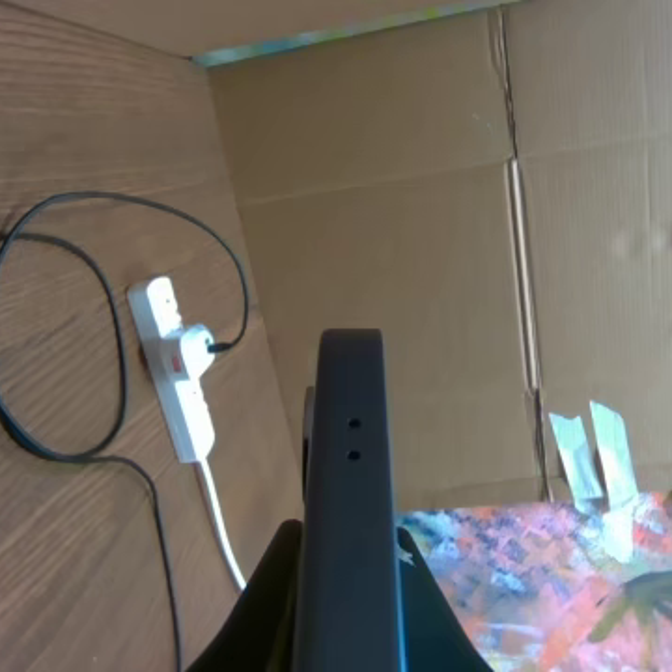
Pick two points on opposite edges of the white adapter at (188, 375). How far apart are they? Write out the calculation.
Actual size ≈ 20.3 cm
Edge pixels: (156, 278), (211, 446)
Apparent size = √((211 - 156)² + (446 - 278)²) = 177 px
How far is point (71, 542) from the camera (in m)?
0.482
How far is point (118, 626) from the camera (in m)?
0.529
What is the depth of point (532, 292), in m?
0.973
